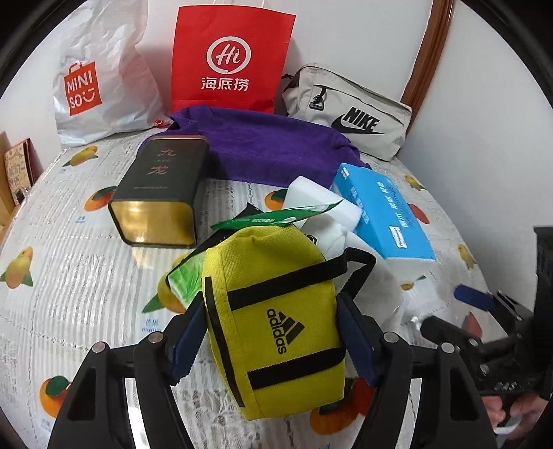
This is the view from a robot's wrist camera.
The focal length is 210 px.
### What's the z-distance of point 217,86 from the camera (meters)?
0.335 m

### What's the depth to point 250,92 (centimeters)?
35.9 cm

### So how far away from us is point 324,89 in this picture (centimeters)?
38.4 cm

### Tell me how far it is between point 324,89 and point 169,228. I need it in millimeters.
444 mm

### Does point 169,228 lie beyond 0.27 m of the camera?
nope

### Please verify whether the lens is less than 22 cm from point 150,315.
yep

